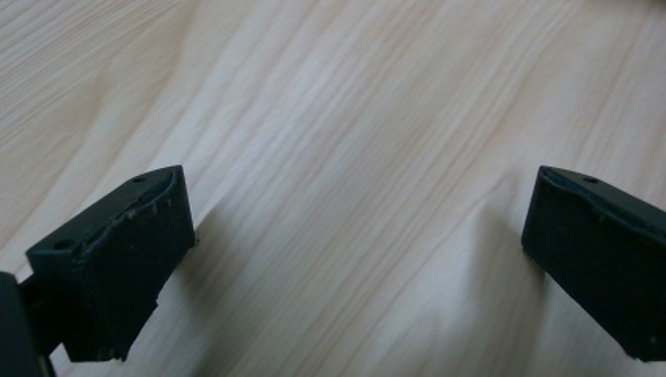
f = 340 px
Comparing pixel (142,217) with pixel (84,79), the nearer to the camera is pixel (142,217).
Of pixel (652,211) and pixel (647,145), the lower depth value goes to pixel (652,211).
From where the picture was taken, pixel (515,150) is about 11 centimetres away.
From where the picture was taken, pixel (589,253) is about 7 centimetres away.
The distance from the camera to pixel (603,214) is 6 centimetres.
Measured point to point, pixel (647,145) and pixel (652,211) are 6 centimetres apart.
